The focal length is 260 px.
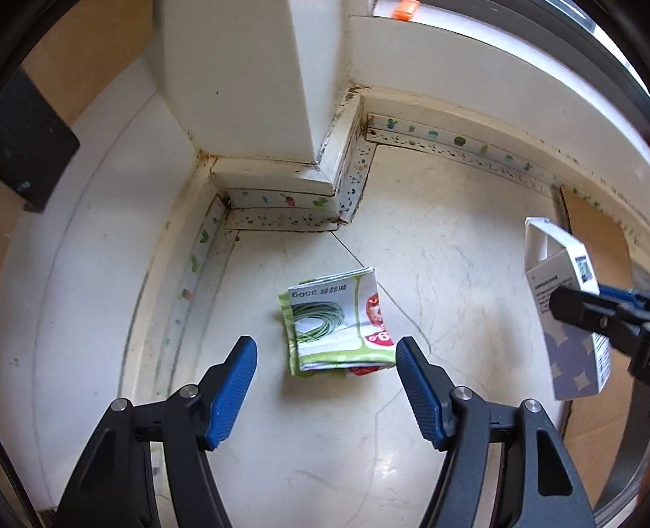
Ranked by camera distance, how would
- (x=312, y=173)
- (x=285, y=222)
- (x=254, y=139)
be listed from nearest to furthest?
(x=254, y=139)
(x=312, y=173)
(x=285, y=222)

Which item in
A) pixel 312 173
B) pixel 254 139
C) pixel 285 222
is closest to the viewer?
pixel 254 139

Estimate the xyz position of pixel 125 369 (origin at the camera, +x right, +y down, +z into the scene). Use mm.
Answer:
(-112, 58, 104)

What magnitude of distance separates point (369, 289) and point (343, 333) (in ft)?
0.083

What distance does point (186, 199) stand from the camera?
139mm

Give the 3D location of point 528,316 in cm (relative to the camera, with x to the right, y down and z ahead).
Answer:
(14.2, 3.5, 13.5)

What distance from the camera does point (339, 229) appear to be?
162 millimetres

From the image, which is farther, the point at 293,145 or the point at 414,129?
the point at 414,129

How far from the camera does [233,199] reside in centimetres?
15.9

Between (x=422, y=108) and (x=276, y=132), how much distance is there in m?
0.116

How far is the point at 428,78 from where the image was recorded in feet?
0.441

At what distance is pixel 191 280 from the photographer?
152 mm

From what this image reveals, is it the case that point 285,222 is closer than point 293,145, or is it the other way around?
point 293,145

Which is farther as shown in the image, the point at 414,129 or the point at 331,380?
the point at 414,129

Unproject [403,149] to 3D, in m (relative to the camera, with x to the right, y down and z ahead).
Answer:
(0.062, -0.091, 0.184)

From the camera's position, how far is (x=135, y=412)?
0.058 meters

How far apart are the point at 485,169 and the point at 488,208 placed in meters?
0.040

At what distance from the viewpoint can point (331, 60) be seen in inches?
3.93

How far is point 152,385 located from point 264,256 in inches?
4.41

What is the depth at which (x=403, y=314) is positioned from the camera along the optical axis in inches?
5.65

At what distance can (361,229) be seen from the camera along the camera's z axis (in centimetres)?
16.2

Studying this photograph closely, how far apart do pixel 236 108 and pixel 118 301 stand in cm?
11.3
